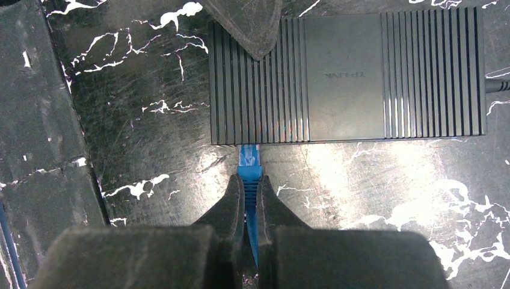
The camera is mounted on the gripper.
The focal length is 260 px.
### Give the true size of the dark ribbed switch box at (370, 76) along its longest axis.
139 mm

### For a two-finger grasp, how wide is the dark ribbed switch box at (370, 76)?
65 mm

